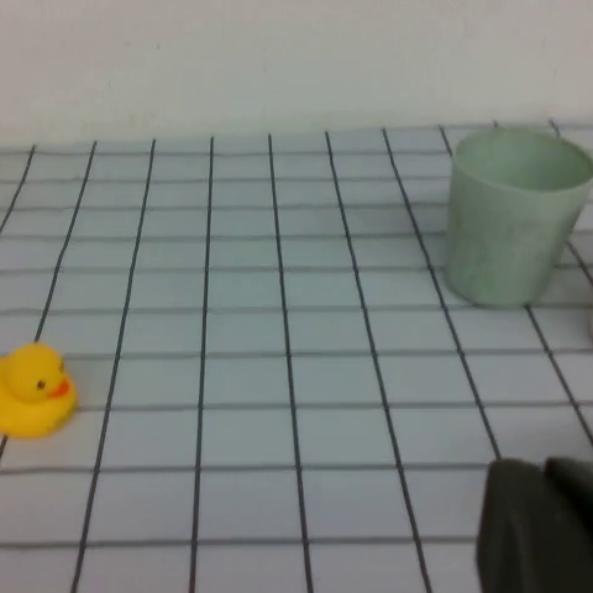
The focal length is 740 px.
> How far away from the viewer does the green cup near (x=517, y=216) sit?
0.374 m.
